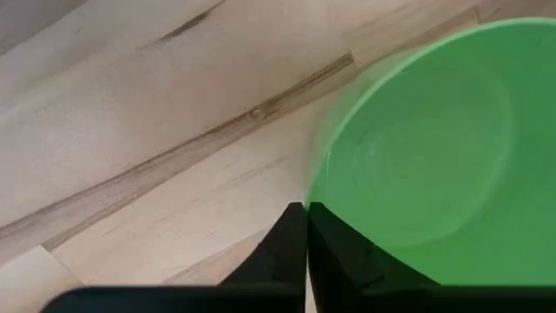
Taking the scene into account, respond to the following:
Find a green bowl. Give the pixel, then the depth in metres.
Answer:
(452,149), 0.146 metres

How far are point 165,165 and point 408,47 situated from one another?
4.14 inches

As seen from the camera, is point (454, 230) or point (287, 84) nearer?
point (287, 84)

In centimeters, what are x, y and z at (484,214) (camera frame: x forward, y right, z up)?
(15.2, 9.3, -2.6)

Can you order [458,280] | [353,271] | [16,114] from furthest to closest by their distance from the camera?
1. [458,280]
2. [16,114]
3. [353,271]

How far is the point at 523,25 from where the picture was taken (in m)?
0.104

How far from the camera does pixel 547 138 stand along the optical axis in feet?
0.437

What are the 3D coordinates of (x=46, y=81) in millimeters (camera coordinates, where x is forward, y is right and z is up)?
(113, -78, 25)

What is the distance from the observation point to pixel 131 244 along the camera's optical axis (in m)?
0.144

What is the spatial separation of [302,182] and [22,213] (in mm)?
112

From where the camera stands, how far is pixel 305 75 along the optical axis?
0.129 metres

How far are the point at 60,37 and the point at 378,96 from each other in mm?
112

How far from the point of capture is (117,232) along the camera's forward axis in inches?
5.52

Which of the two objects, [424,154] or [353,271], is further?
[424,154]

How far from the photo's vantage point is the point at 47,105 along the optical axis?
0.380 ft

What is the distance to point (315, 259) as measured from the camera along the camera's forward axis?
88mm

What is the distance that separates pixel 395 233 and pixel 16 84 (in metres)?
0.161

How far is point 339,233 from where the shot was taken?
0.082 m
